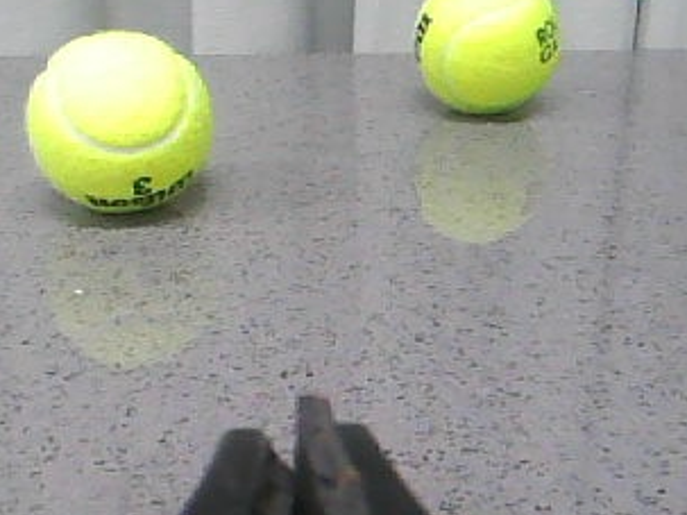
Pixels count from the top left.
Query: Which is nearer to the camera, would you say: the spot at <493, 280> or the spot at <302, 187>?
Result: The spot at <493, 280>
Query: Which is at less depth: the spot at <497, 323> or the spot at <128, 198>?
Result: The spot at <497, 323>
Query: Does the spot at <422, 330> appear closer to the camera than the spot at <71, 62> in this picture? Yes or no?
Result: Yes
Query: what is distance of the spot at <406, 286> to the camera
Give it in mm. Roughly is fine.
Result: 366 millimetres
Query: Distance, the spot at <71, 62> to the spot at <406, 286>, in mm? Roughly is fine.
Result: 148 millimetres
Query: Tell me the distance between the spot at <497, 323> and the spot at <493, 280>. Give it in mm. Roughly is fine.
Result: 31 millimetres
